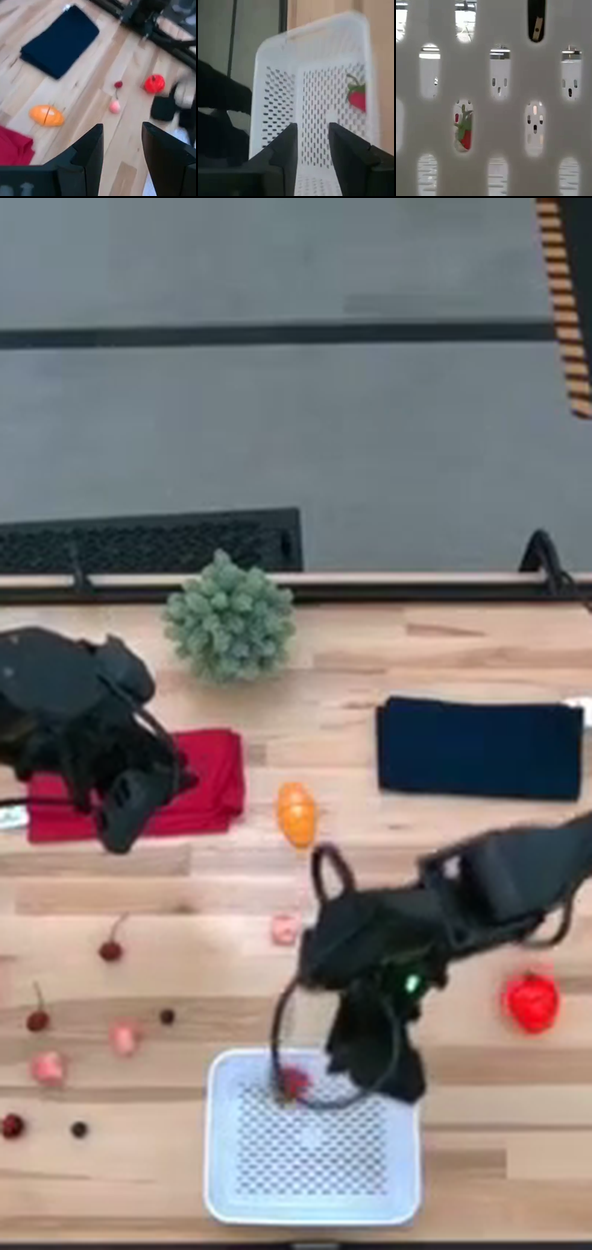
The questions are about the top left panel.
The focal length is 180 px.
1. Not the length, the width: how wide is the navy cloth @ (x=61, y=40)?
Around 116 millimetres, I'd say.
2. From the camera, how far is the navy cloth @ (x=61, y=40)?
492 millimetres.
